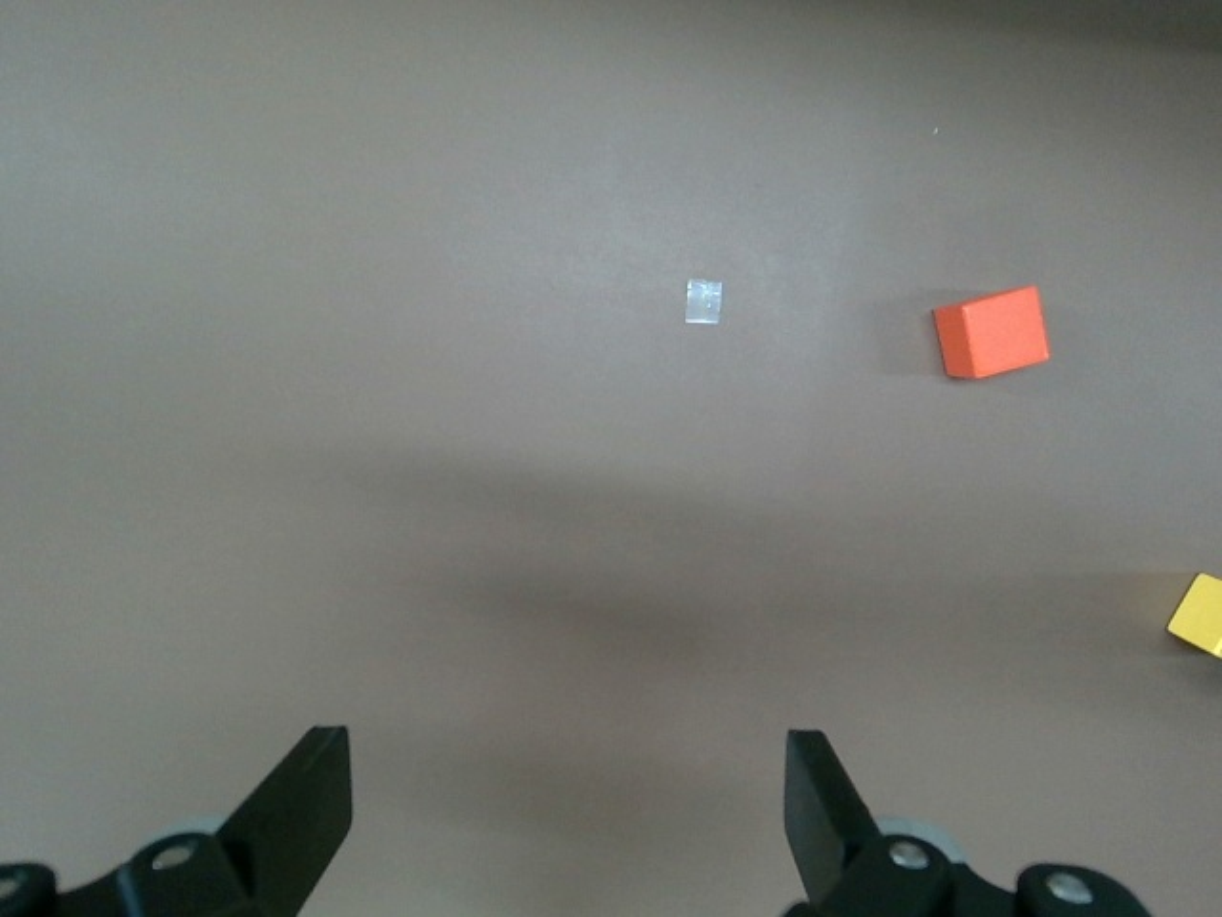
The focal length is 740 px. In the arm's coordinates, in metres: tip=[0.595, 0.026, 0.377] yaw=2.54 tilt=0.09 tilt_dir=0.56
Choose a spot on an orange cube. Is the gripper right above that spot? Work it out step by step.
Orange cube: pixel (990, 335)
Where the gripper would land: (622, 461)
Gap right in the image ~ 0.243 m
Gap up in the image ~ 0.088 m
Image right, in the arm's axes = (cos(yaw), sin(yaw)) = (cos(2.54), sin(2.54)) = (-0.824, 0.566)
Image up, in the arm's axes = (-sin(yaw), cos(yaw)) = (-0.566, -0.824)
Move = gap right * image right + gap up * image up = 0.243 * (-0.824, 0.566) + 0.088 * (-0.566, -0.824) = (-0.250, 0.065) m
New position = tip + move = (0.595, 0.026) + (-0.250, 0.065) = (0.345, 0.091) m
Distance to move = sqrt((-0.250)**2 + 0.065**2) = 0.258 m
Lined up (within 0.02 m)? 0.258 >= 0.02, so no
